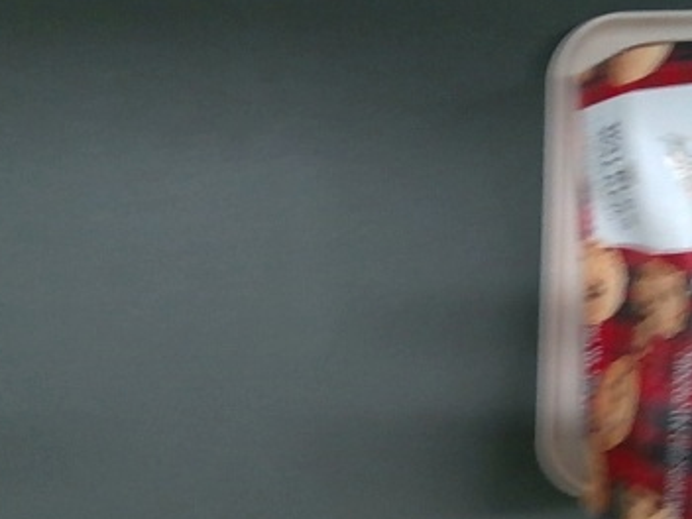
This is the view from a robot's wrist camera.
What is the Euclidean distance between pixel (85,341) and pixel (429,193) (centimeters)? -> Looks like 21.9 centimeters.
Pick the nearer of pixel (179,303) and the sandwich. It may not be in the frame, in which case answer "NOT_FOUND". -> NOT_FOUND
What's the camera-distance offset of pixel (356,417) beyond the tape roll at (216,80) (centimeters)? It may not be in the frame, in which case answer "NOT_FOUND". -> NOT_FOUND
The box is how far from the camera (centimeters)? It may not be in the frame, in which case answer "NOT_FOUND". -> The box sits about 35.5 centimeters away.
